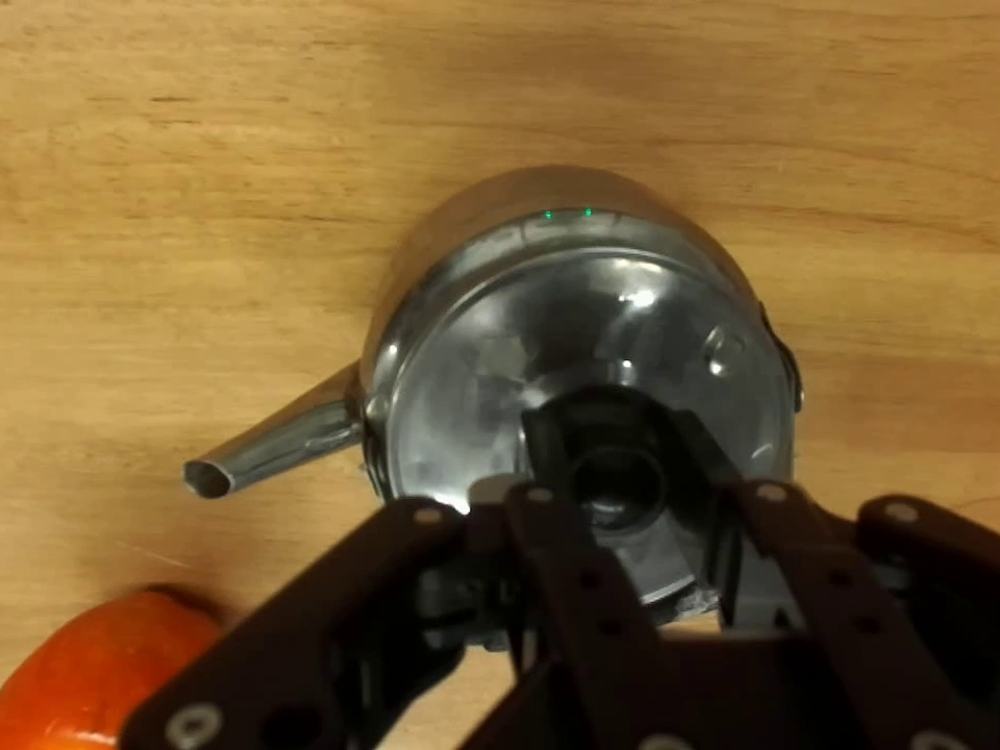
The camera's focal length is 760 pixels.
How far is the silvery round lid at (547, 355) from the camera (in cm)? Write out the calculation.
True size ≈ 8.3 cm
Endpoints: (398, 371), (770, 332)
Apparent size = sqrt((770 - 398)^2 + (371 - 332)^2) = 374 px
Depth = focal length * true size / apparent size = 760 * 8.3 / 374 = 16.9 cm
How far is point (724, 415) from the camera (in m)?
0.174
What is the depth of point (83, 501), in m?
0.283
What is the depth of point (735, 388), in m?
0.172
